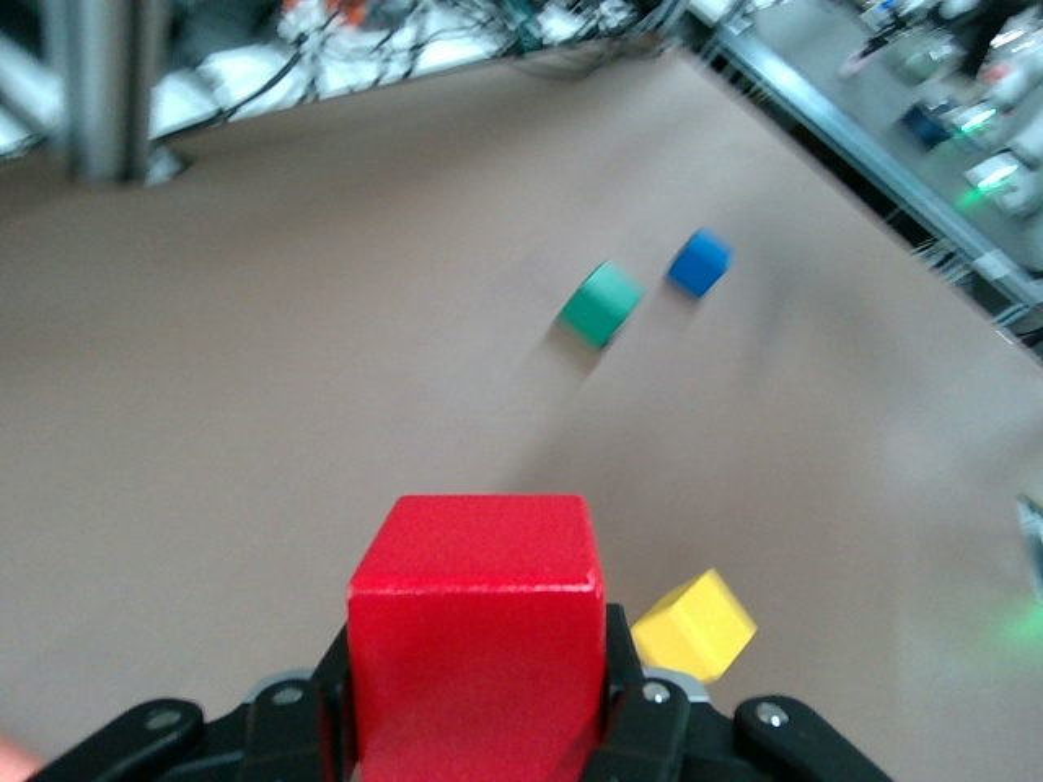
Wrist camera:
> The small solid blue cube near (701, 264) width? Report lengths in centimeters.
Somewhere near 7.0 centimetres.
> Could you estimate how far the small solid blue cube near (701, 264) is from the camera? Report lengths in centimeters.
Its depth is about 70.2 centimetres.
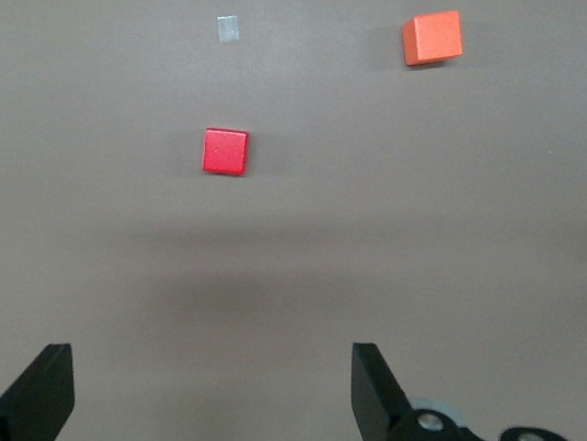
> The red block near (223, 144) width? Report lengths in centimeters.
Somewhere near 4.9 centimetres.
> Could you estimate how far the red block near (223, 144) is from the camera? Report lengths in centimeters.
Its depth is about 56.2 centimetres.
